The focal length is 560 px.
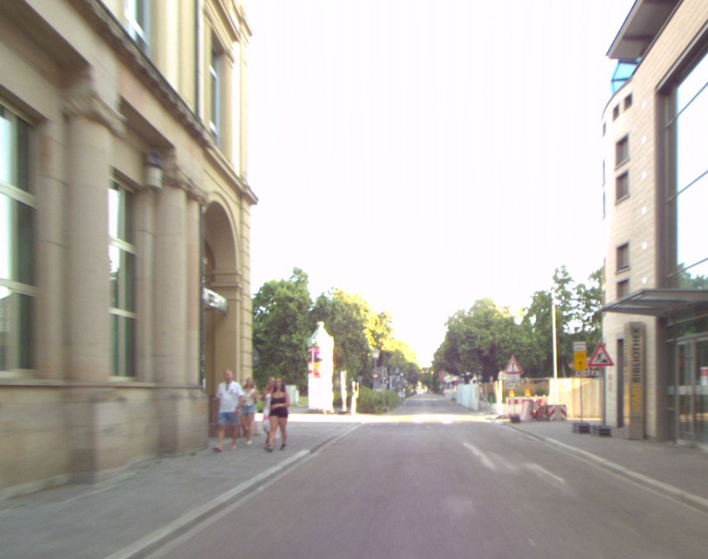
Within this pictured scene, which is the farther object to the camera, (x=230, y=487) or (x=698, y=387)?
(x=698, y=387)

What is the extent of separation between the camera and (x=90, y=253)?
916 centimetres

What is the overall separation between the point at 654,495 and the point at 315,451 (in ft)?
26.3

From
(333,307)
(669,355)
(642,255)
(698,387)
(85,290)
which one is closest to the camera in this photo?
(85,290)

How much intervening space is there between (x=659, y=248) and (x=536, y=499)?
982cm

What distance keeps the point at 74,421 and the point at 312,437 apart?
9.17 meters

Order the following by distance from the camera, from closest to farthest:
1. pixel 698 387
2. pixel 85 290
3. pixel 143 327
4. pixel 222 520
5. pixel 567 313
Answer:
pixel 222 520, pixel 85 290, pixel 143 327, pixel 698 387, pixel 567 313

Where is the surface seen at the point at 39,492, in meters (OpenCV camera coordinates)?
(-4.32, 2.96, 7.75)

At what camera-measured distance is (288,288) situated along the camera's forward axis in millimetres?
51978

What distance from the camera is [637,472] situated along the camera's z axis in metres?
9.85

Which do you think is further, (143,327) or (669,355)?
(669,355)

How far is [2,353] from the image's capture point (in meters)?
8.03

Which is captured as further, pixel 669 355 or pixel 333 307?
pixel 333 307

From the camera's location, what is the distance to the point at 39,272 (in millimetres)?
8837

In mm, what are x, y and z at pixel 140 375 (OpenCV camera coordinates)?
(-4147, 1956, 11331)

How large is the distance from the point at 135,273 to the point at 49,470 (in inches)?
178

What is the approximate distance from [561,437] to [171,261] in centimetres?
1253

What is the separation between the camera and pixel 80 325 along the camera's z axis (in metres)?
8.89

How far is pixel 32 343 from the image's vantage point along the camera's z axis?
28.2ft

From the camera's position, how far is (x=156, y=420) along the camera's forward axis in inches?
442

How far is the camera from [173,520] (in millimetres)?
6759

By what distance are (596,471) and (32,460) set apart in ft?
33.0

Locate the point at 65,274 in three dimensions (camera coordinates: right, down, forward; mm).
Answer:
(-4266, 27, 9076)
